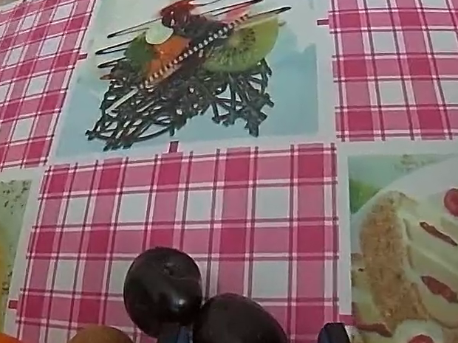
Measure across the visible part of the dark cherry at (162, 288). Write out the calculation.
True span ≈ 2.5 cm
Edge pixels: (124, 303), (200, 274)
Apparent span = √((200 − 124)² + (303 − 274)²) = 81 px
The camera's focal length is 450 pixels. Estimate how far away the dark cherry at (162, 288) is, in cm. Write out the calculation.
Distance = focal length × true span ÷ apparent span = 450 × 2.5 ÷ 81 = 13.9 cm
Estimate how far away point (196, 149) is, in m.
0.171
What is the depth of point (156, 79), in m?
0.191
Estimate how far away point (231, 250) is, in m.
0.153
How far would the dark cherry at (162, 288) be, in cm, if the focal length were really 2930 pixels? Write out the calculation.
Distance = focal length × true span ÷ apparent span = 2930 × 2.5 ÷ 81 = 90.4 cm
